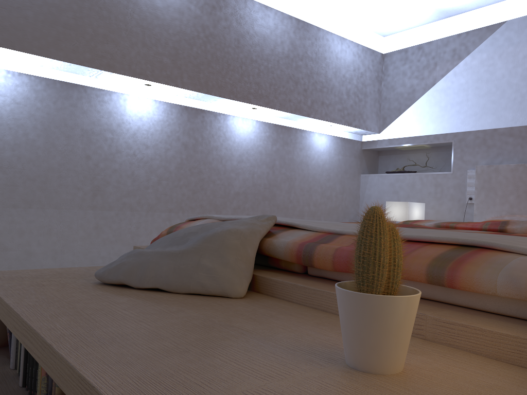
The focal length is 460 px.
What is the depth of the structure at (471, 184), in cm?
395.2
